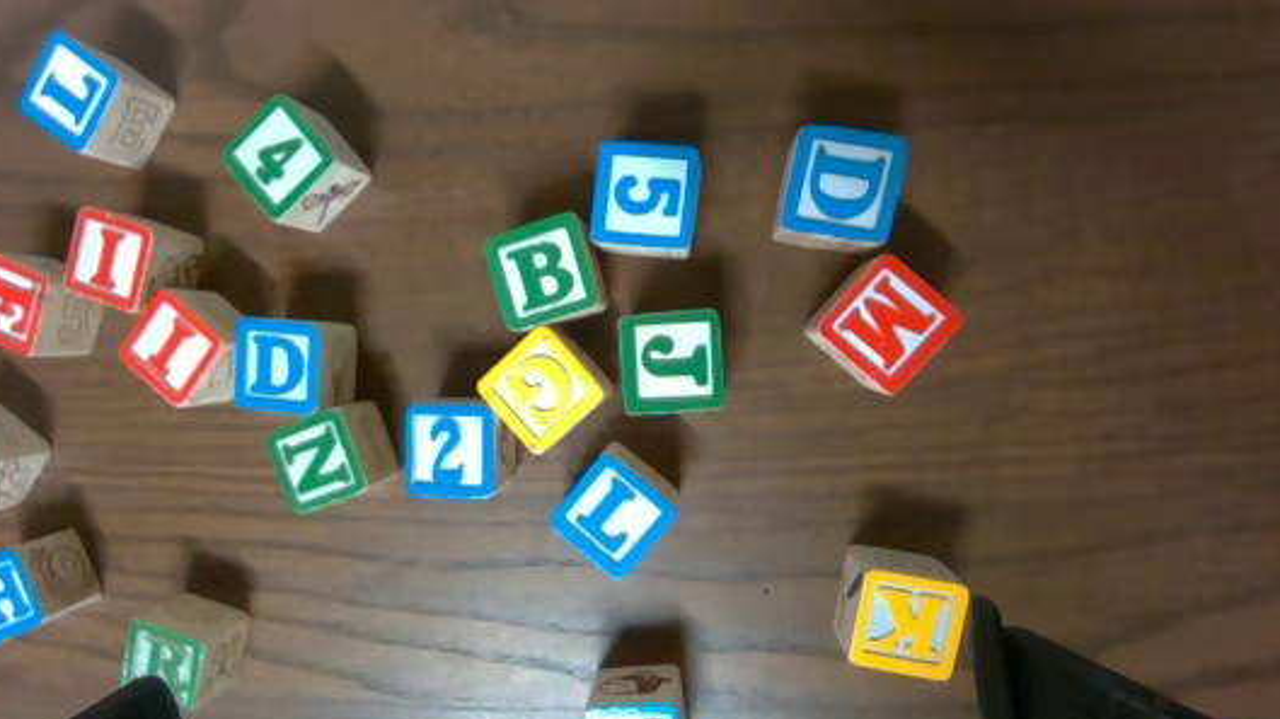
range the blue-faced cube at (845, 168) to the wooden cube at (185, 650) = 27 centimeters.
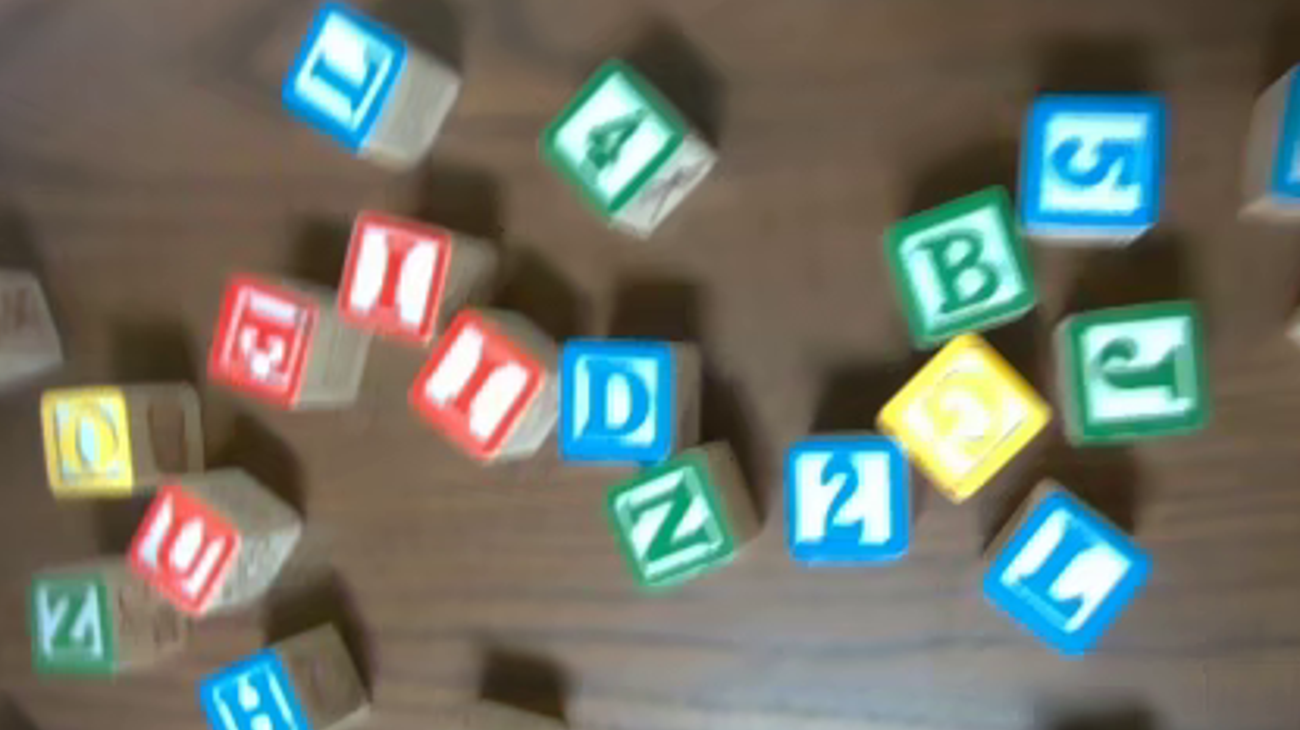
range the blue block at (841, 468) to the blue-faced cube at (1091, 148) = 10 centimeters.
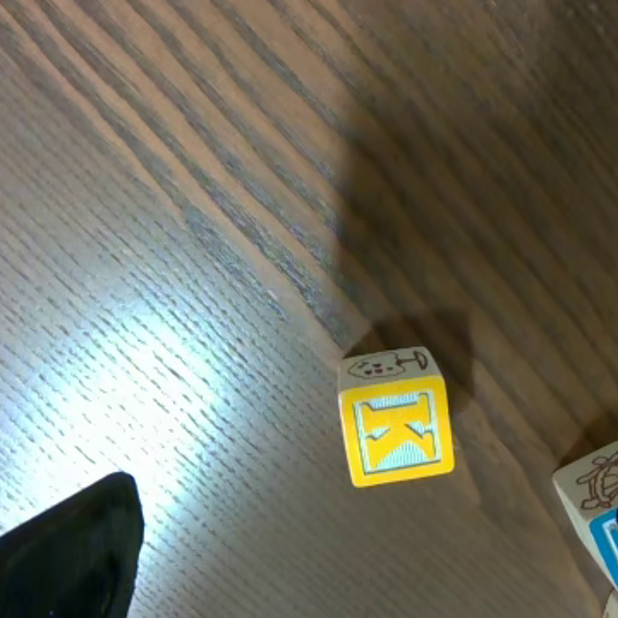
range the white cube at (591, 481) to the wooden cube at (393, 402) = 8 centimeters.
